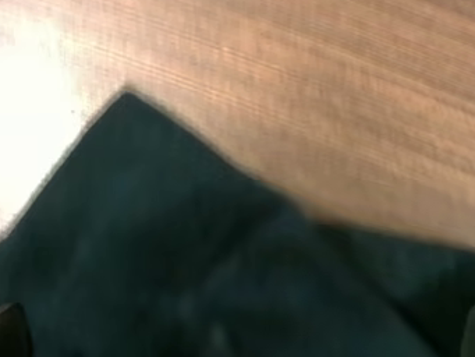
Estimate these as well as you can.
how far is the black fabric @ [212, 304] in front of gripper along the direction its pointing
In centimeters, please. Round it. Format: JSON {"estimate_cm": 7}
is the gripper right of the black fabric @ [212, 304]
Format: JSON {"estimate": true}
